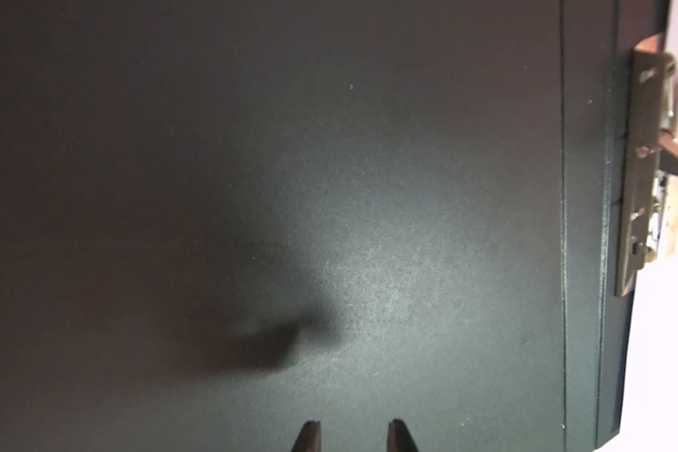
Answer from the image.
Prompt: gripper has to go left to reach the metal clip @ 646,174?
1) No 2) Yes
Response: 1)

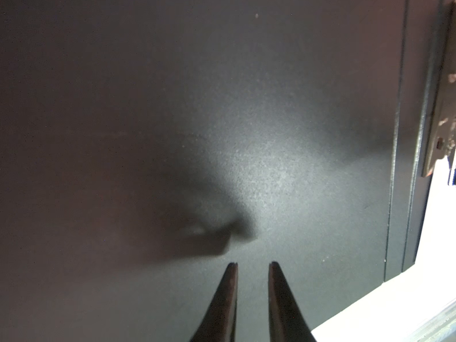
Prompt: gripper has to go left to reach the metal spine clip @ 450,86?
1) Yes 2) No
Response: 2)

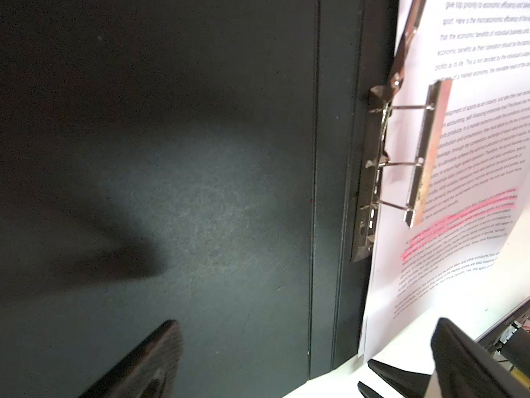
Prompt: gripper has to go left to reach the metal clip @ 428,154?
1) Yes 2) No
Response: 2)

